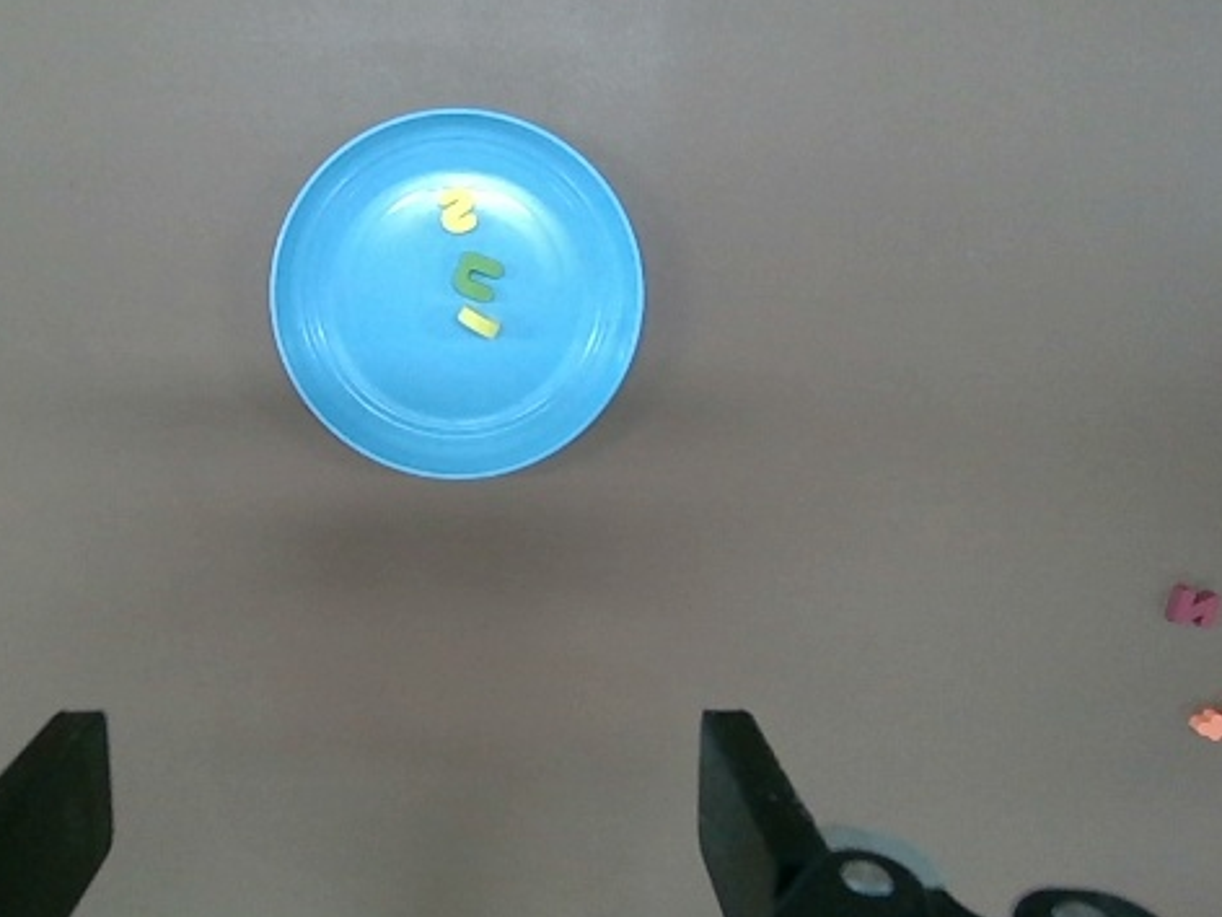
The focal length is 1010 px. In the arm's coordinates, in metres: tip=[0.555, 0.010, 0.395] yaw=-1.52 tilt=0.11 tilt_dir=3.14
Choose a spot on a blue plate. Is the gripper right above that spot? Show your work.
Blue plate: pixel (454, 291)
Where the gripper would land: (456, 327)
Offset right in the image ≈ 0.000 m
Offset up in the image ≈ 0.019 m
Image right, in the arm's axes = (cos(yaw), sin(yaw)) = (cos(-1.52), sin(-1.52)) = (0.051, -0.999)
Image up, in the arm's axes = (-sin(yaw), cos(yaw)) = (0.999, 0.051)
Move = offset right × image right + offset up × image up = 0.000 × (0.051, -0.999) + 0.019 × (0.999, 0.051) = (0.019, 0.001) m
Goal = tip + move = (0.555, 0.010) + (0.019, 0.001) = (0.574, 0.011) m
Distance to move = √(0.019² + 0.001²) = 0.019 m
Lined up (within 0.02 m)? 0.019 < 0.02, so yes
